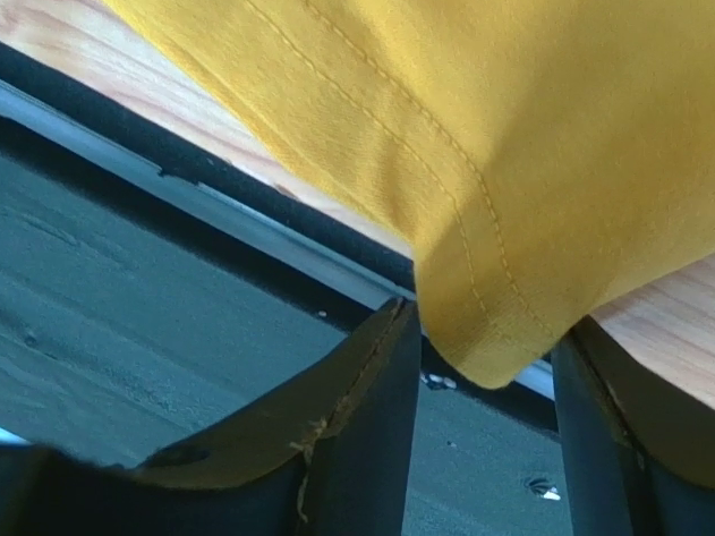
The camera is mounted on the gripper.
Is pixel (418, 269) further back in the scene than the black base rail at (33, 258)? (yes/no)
No

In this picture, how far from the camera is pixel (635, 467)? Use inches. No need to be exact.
It's about 3 inches away.

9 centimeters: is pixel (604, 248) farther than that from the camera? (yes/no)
Yes

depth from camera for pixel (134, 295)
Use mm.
About 194 millimeters.

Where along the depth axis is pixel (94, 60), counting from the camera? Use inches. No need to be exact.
It's roughly 6 inches from the lens.

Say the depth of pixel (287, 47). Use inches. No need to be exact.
Its depth is about 5 inches.

